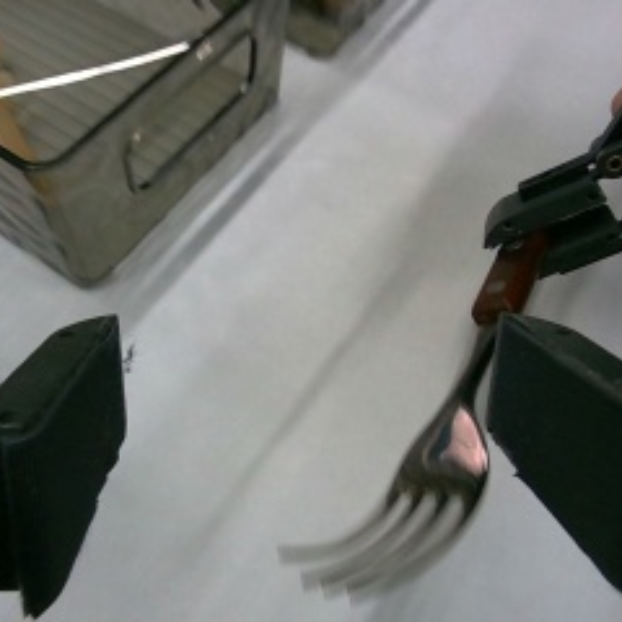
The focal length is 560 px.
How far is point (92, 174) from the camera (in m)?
0.191
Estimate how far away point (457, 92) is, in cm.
30.8
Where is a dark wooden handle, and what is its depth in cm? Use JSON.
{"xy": [514, 270], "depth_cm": 19.5}
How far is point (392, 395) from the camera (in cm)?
22.3
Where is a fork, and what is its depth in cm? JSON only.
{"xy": [379, 555], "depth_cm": 19.4}
